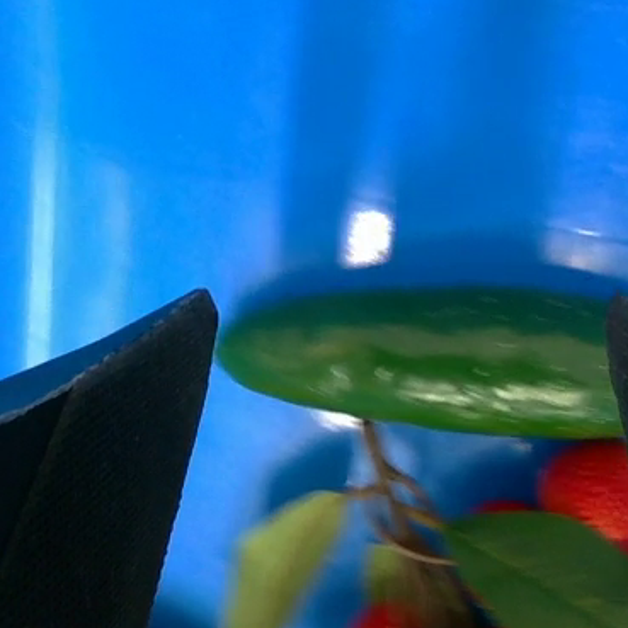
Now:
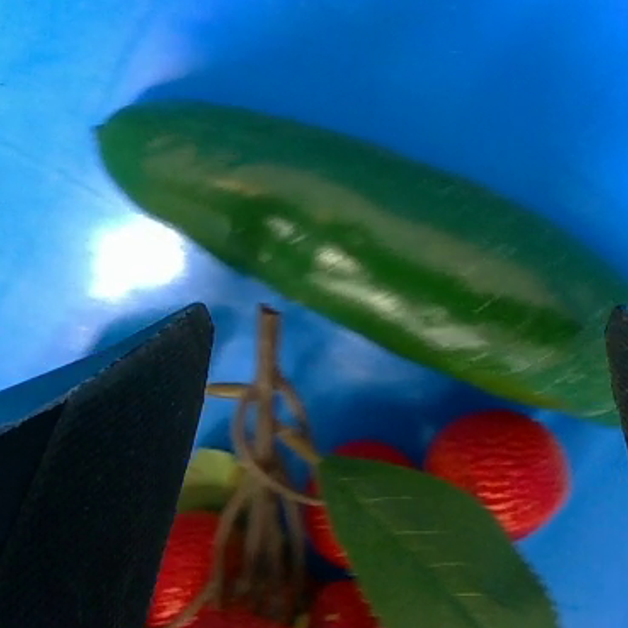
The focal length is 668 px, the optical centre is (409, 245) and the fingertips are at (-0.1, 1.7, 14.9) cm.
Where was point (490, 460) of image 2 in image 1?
[579, 484]
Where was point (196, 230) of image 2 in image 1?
[303, 394]
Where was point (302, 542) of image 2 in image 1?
[459, 600]
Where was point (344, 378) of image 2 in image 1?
[461, 459]
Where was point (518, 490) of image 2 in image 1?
[610, 503]
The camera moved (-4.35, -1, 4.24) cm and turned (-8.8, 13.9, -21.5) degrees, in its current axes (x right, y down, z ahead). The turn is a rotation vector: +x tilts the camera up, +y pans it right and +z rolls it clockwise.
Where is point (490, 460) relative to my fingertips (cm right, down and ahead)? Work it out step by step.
In image 1: (579, 484)
Lens distortion: small
Corrected for the turn = (579, 484) rotated by (8.8, -13.9, 21.5) degrees = (339, 386)
Disparity in x = 339 - 490 = -151 px
Pixels from centre = 339 - 409 = -70 px
Depth = (focal length * move right - pixels from centre * move ahead) / disparity = (668 * (-4.35) - (-70) * 4.24) / (-151) = (-2905.8 - (-296.8)) / (-151) = -2609 / (-151) = 17.3 cm
Right of the camera = (x - centre x) * depth / focal length = (490 - 409) * 17.3 / 668 = 2.1 cm
Down from the camera = (y - centre y) * depth / focal length = (460 - 245) * 17.3 / 668 = 5.6 cm
Offset = (right, down, depth) - fingertips = (2.1, 5.6, 17.3) - (-0.1, 1.7, 14.9) = (2.2, 3.9, 2.4) cm
Is that point where the fingertips would close? no
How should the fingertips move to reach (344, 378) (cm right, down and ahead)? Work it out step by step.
In image 1: (461, 459)
Lens distortion: small
Corrected for the turn = (461, 459) rotated by (8.8, -13.9, 21.5) degrees = (240, 330)
Disparity in x = 240 - 344 = -104 px
Pixels from centre = 240 - 409 = -169 px
Depth = (focal length * move right - pixels from centre * move ahead) / disparity = (668 * (-4.35) - (-169) * 4.24) / (-104) = (-2905.8 - (-716.56)) / (-104) = -2189.24 / (-104) = 21.1 cm
Right of the camera = (x - centre x) * depth / focal length = (344 - 409) * 21.1 / 668 = -2.1 cm
Down from the camera = (y - centre y) * depth / focal length = (378 - 245) * 21.1 / 668 = 4.2 cm
Offset = (right, down, depth) - fingertips = (-2.1, 4.2, 21.1) - (-0.1, 1.7, 14.9) = (-2.0, 2.5, 6.2) cm
Is that point where the fingertips would close? no
